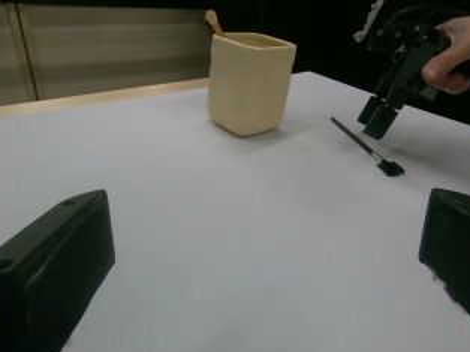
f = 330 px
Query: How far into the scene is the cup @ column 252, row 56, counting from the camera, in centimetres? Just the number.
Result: 35.2
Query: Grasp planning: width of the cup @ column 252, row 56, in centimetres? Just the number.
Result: 9.8
